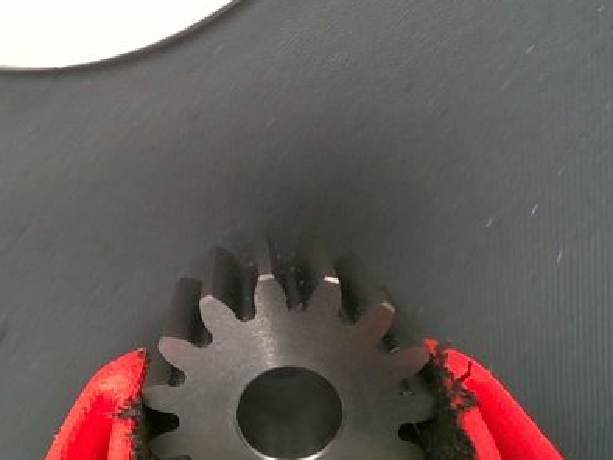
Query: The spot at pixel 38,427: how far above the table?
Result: Its height is 0.0 inches.
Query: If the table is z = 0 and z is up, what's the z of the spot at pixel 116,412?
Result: Its height is 1.9 inches.
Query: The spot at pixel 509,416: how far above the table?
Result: It's 1.9 inches up.
